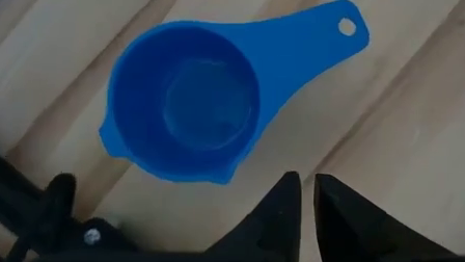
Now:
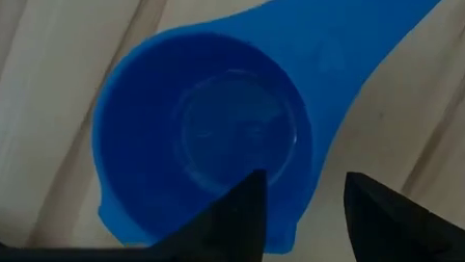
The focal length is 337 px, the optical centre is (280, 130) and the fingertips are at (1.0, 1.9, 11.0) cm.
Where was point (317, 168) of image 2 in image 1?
[257, 135]
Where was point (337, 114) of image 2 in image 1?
[277, 106]
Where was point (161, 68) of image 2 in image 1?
[168, 44]
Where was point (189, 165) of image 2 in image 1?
[167, 117]
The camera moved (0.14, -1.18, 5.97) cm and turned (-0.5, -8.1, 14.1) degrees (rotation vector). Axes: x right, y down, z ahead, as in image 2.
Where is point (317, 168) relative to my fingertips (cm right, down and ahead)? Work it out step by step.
Match in image 1: (257, 135)
Lens distortion: small
Without the rotation = (257, 135) rotated by (0.5, 8.1, -14.1) degrees = (306, 132)
Shift in y = 132 − 168 = -36 px
Pixels from centre = 132 − 130 = 2 px
Depth = (focal length × move down − pixels from centre × move ahead) ÷ shift = (337 × (-1.18) − 2 × 5.97) ÷ (-36) = (-397.66 − 11.94) ÷ (-36) = -409.6 ÷ (-36) = 11.4 cm
Right of the camera = (x − centre x) × depth ÷ focal length = (317 − 280) × 11.4 ÷ 337 = 1.3 cm
Down from the camera = (y − centre y) × depth ÷ focal length = (168 − 130) × 11.4 ÷ 337 = 1.3 cm
Offset = (right, down, depth) − fingertips = (1.3, 1.3, 11.4) − (1.0, 1.9, 11.0) = (0.3, -0.6, 0.4) cm
Between the fingers? maybe
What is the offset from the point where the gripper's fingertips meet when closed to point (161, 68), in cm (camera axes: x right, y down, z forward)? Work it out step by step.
Match in image 1: (168, 44)
Lens distortion: small
Without the rotation = (168, 44) rotated by (0.5, 8.1, -14.1) degrees = (201, 67)
Shift in x = 201 − 161 = 40 px
Pixels from centre = 201 − 280 = -79 px
Depth = (focal length × move right − pixels from centre × move ahead) ÷ shift = (337 × 0.14 − (-79) × 5.97) ÷ 40 = (47.18 − (-471.63)) ÷ 40 = 518.81 ÷ 40 = 13.0 cm
Right of the camera = (x − centre x) × depth ÷ focal length = (161 − 280) × 13.0 ÷ 337 = -4.6 cm
Down from the camera = (y − centre y) × depth ÷ focal length = (68 − 130) × 13.0 ÷ 337 = -2.4 cm
Offset = (right, down, depth) − fingertips = (-4.6, -2.4, 13.0) − (1.0, 1.9, 11.0) = (-5.6, -4.3, 2.0) cm
Between the fingers? no
